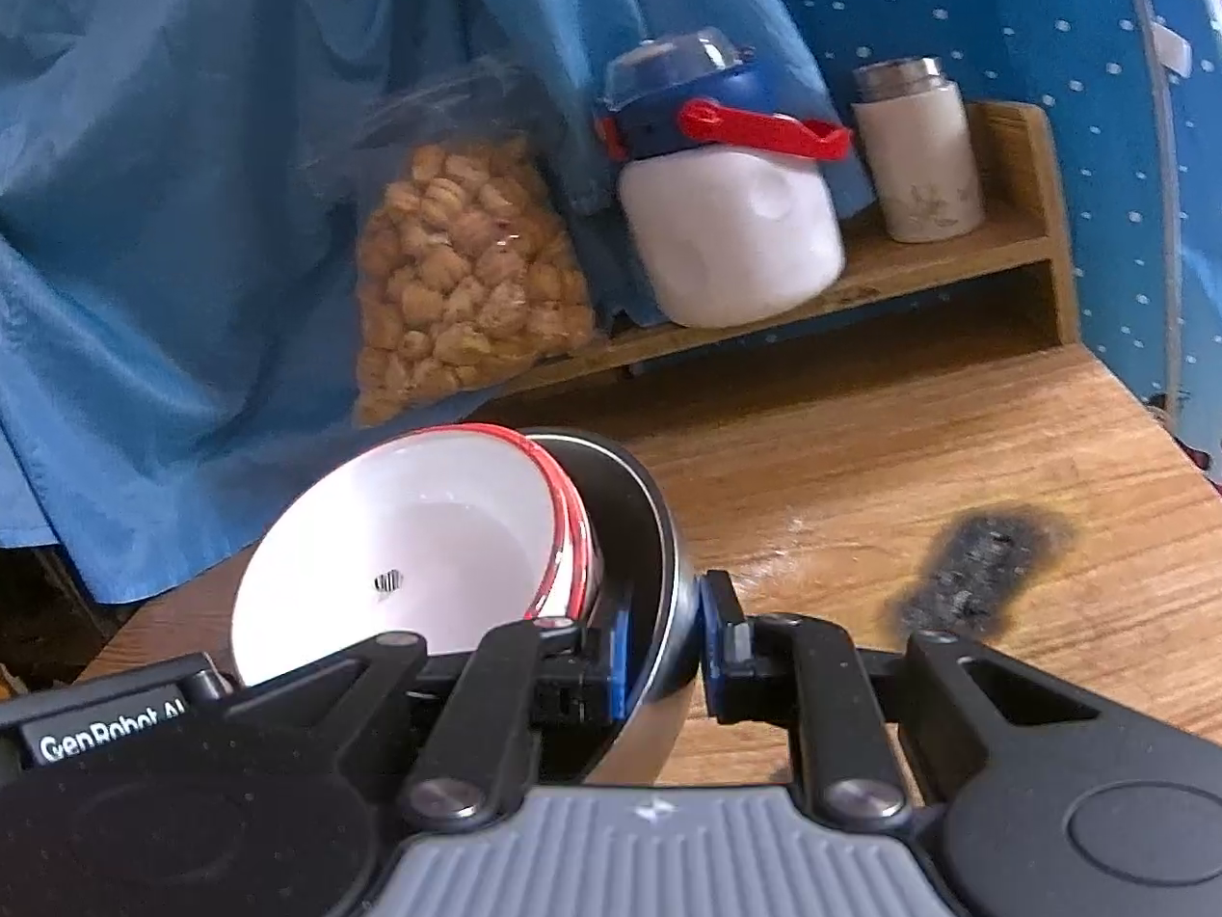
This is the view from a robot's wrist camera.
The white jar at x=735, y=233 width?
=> around 11 cm
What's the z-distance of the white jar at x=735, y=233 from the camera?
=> around 35 cm
